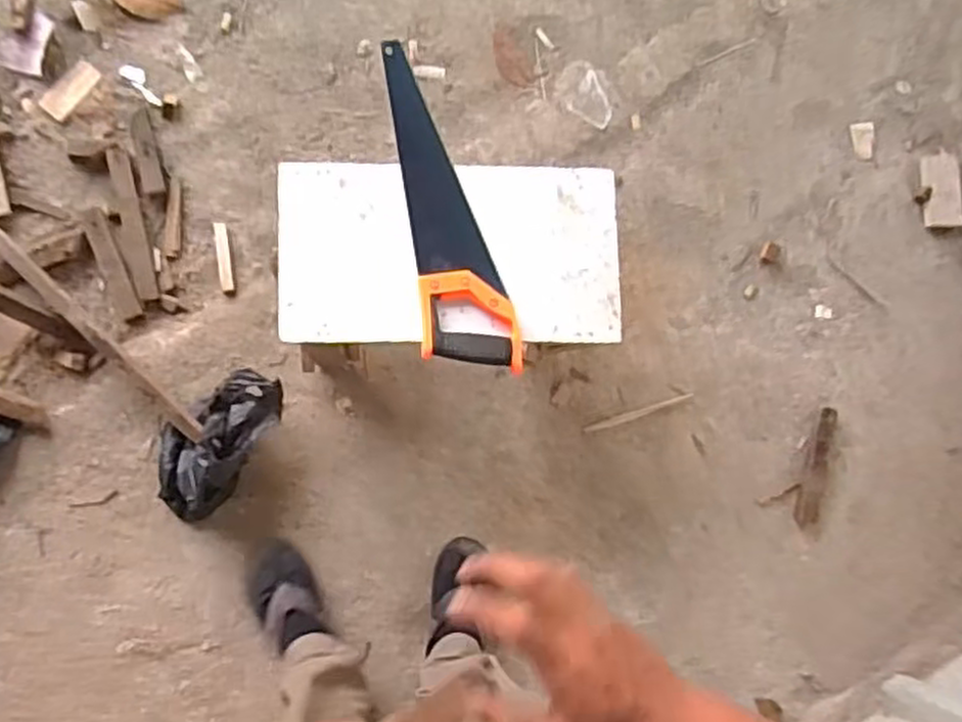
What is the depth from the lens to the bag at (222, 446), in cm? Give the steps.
Edge pixels: (255, 370), (168, 507)
Physical span parallel to the image plane ≈ 23.4 cm
Apparent span = √((255 - 168)² + (507 - 370)²) = 162 px
Focal length ≈ 780 px
Depth = focal length · physical span / apparent span = 780 · 23.4 / 162 = 112.7 cm
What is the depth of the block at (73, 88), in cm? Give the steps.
Edge pixels: (93, 65), (47, 114)
Physical span parallel to the image plane ≈ 10.2 cm
Apparent span = √((93 - 47)² + (114 - 65)²) = 67 px
Depth = focal length · physical span / apparent span = 780 · 10.2 / 67 = 118.7 cm
